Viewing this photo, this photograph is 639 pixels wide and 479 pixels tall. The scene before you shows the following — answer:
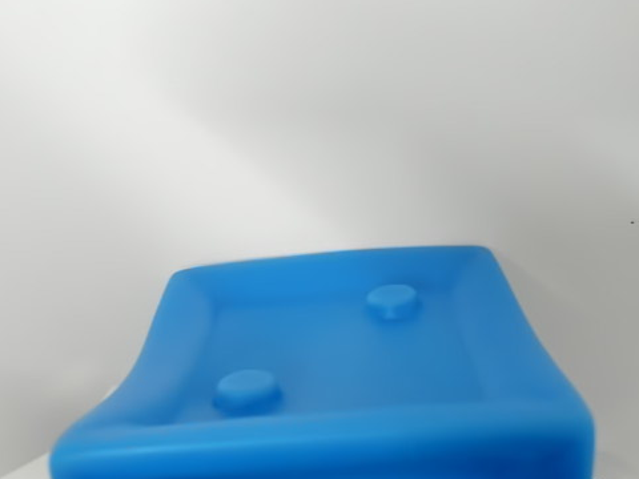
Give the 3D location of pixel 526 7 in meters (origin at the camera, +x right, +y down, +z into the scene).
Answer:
(0.031, -0.034, 0.098)

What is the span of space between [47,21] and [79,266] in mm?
38

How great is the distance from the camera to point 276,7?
100mm

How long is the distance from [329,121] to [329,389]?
0.140 feet

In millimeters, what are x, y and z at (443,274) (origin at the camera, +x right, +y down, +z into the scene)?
(20, 6, 105)

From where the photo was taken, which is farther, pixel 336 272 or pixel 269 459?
pixel 336 272

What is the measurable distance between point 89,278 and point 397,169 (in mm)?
54

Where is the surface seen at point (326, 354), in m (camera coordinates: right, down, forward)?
(0.001, 0.015, 0.089)

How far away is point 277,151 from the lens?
0.11 meters

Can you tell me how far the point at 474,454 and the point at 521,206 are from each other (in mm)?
48

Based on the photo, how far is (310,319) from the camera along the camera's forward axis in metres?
0.10

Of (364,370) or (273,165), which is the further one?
(273,165)

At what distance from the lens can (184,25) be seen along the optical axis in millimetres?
101

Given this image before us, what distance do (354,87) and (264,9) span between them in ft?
0.06

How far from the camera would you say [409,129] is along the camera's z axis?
0.343ft

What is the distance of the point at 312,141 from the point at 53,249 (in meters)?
0.05

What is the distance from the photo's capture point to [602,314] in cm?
11.3

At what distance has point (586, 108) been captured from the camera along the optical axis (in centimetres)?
10.3

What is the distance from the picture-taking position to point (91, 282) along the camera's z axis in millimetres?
114

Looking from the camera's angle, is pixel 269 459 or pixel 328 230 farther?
pixel 328 230

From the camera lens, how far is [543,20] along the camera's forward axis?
3.90 inches
